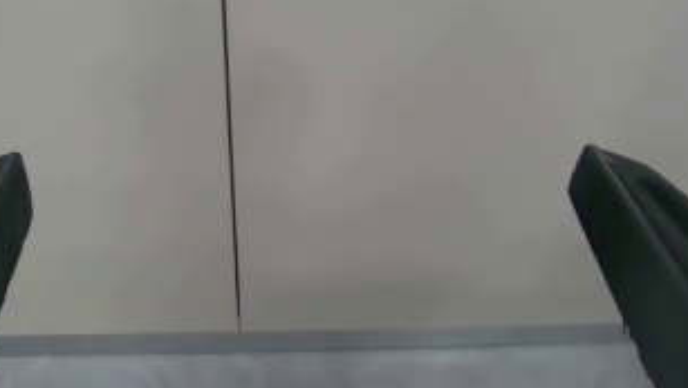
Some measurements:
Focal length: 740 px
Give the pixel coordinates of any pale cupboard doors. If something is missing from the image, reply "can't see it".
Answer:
(207, 43)
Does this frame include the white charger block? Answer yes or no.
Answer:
no
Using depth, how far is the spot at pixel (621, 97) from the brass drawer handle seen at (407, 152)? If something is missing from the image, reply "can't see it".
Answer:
can't see it
